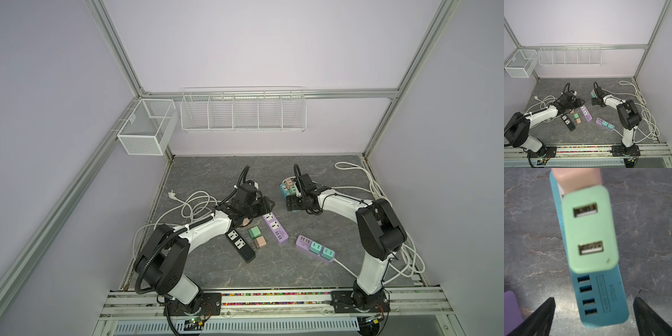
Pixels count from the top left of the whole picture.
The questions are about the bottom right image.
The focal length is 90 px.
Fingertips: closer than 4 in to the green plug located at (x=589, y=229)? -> yep
